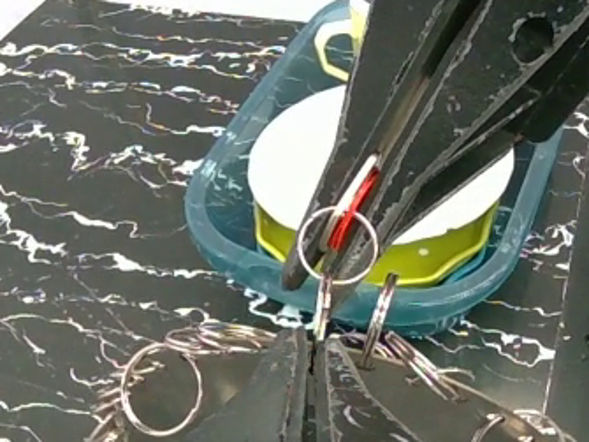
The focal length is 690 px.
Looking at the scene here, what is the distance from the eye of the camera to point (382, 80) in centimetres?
14.9

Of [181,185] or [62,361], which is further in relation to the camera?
[181,185]

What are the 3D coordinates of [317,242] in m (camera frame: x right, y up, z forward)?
(0.005, -0.005, 0.162)

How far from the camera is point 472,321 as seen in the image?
509 millimetres

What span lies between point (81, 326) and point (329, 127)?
260 millimetres

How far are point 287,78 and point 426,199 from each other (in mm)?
460

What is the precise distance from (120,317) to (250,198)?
14.2 centimetres

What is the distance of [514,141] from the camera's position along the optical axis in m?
0.193

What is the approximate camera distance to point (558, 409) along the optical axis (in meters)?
0.456

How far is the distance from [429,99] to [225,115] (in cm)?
58.5

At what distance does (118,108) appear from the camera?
2.454 ft

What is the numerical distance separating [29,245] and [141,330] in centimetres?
15.6

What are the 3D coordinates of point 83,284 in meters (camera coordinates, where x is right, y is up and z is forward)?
(-0.178, -0.054, 0.584)

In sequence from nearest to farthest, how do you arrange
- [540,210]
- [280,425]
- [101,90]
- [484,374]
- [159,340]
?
[280,425] < [484,374] < [159,340] < [540,210] < [101,90]

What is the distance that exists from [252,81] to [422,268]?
1.144ft

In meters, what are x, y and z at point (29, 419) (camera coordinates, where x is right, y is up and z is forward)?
(-0.194, -0.146, 0.500)

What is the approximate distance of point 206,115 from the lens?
0.722m

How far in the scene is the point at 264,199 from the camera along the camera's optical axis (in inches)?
20.53

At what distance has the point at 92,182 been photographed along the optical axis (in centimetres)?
67.2

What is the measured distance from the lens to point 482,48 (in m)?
0.140

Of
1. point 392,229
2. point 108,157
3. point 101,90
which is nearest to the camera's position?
point 392,229

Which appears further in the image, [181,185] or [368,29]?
[181,185]

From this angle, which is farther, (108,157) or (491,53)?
(108,157)
